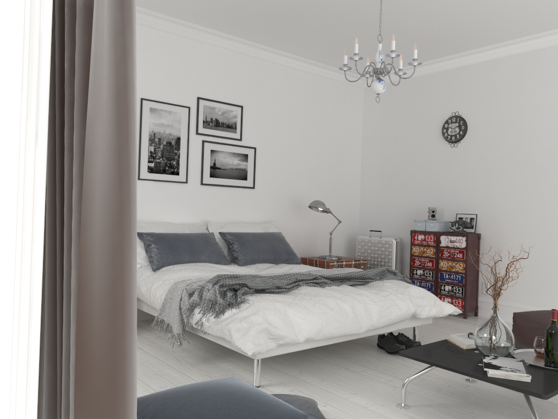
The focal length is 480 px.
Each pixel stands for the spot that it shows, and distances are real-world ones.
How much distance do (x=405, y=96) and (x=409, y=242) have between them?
1903 mm

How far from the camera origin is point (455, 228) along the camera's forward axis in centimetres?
548

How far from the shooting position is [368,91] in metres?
6.82

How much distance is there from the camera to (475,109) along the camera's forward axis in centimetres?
557

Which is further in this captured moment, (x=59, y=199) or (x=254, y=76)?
(x=254, y=76)

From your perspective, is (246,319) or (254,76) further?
(254,76)

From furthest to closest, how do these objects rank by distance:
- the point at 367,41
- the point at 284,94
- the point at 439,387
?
1. the point at 284,94
2. the point at 367,41
3. the point at 439,387

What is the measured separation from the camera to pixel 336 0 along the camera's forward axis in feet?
14.4

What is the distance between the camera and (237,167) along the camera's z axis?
553cm

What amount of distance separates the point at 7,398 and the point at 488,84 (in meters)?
5.83

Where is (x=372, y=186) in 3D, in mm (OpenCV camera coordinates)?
(1298, -314, 6712)

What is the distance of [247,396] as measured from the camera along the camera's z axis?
1.79 metres

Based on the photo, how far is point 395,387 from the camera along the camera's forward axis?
3110 mm

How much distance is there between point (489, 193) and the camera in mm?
5412

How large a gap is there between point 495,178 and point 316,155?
2164 mm

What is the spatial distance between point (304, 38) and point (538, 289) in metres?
3.63

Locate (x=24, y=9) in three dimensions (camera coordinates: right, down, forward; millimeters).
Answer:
(-285, -224, 541)

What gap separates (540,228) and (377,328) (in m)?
2.56

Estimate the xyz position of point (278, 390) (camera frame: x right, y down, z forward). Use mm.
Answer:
(-5, 1114, 2972)

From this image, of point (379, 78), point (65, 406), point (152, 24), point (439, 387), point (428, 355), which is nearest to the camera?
point (65, 406)

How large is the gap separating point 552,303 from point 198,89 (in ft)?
14.0

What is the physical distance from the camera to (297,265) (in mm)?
4753

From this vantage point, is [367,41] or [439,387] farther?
[367,41]
